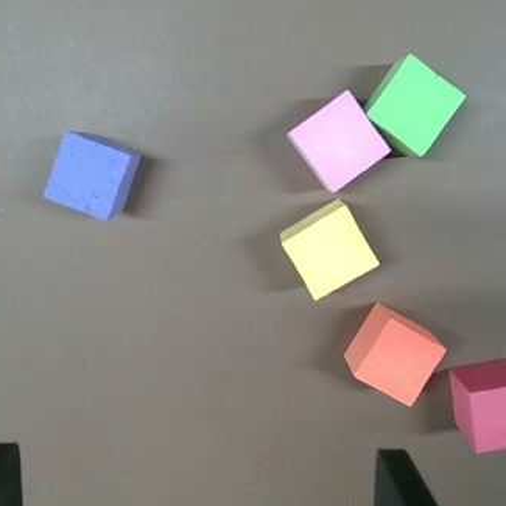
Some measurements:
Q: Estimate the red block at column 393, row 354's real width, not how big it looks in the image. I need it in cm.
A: Around 7.3 cm
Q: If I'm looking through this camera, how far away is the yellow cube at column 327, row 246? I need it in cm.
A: Around 51.5 cm
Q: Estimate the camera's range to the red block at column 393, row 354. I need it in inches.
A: Around 20.9 in
